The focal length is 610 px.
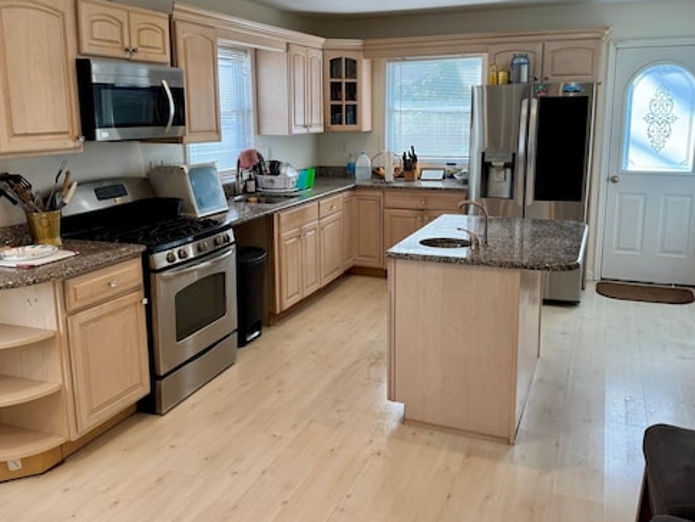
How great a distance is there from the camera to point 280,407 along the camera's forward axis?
10.7ft

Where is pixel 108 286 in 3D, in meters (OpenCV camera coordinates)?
(-1.08, 0.11, 2.74)

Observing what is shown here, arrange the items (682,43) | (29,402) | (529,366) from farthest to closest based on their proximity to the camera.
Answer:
(682,43) > (529,366) > (29,402)

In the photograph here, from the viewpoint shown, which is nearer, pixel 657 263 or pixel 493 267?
pixel 493 267

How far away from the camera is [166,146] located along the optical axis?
395 centimetres

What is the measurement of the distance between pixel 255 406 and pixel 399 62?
3790 mm

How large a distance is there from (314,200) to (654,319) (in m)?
2.67

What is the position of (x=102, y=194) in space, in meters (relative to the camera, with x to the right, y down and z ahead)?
(-1.38, -0.38, 3.40)

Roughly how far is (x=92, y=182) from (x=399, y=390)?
2007 mm

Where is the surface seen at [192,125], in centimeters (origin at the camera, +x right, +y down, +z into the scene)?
(-95, -83, 372)

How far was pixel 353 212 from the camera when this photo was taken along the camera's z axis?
5.50 meters

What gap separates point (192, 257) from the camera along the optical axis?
3240 mm

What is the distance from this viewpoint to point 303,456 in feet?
9.26

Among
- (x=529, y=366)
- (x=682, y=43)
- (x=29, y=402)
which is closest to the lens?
(x=29, y=402)

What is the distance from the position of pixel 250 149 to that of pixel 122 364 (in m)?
2.40

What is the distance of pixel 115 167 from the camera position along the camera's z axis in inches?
141

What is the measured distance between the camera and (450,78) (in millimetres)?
5674

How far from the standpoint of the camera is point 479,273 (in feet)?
9.16

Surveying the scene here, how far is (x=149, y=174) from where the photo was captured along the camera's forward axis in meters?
3.78

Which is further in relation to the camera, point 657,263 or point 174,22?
point 657,263

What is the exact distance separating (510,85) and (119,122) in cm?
298

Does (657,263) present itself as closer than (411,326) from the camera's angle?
No

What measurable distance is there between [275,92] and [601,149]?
285cm
